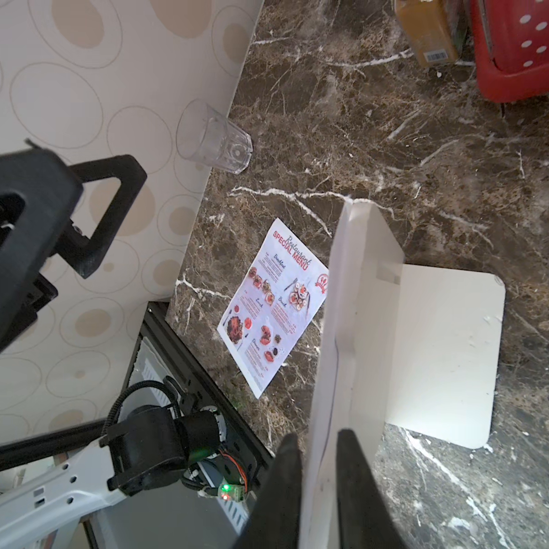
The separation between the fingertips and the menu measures fourteen inches.
